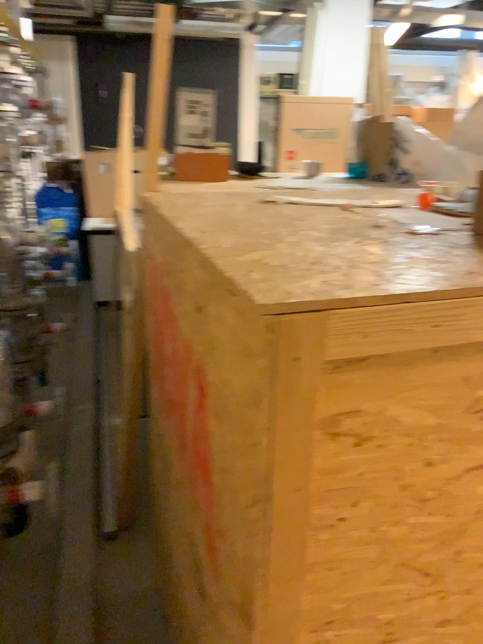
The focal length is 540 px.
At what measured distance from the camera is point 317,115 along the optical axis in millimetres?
4383

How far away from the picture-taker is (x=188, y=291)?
940 millimetres

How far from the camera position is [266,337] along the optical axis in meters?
0.62

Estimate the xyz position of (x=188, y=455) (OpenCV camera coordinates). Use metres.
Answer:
(-0.10, 0.28, 1.09)

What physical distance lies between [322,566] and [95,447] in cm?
205

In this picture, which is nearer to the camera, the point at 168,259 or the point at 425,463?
the point at 425,463

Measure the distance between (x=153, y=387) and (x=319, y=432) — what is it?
861mm

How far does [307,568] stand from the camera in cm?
78

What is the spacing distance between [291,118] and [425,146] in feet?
8.05

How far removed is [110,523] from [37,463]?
39 cm

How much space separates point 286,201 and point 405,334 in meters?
0.79

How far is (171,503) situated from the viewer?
1357 mm

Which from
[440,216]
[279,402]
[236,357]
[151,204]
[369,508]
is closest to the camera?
[279,402]

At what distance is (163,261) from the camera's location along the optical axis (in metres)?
1.17

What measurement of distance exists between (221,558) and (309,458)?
317mm

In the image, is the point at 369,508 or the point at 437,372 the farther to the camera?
the point at 369,508

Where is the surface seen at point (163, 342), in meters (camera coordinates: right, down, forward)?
(-0.18, 0.06, 1.26)

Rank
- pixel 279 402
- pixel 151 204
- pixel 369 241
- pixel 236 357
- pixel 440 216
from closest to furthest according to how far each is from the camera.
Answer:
pixel 279 402 < pixel 236 357 < pixel 369 241 < pixel 440 216 < pixel 151 204

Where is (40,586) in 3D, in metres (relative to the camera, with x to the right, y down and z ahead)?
(-0.73, 0.98, 1.95)

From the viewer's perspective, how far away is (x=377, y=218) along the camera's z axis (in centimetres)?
118

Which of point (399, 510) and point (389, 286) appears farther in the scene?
point (399, 510)

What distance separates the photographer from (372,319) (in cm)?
64

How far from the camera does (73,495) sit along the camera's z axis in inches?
91.1
